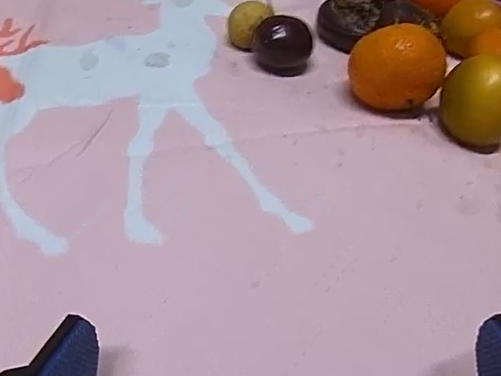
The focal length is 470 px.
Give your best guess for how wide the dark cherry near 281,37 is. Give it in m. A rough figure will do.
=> 0.03
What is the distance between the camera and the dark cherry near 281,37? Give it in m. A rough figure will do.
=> 0.21
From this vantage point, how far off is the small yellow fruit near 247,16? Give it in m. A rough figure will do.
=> 0.22
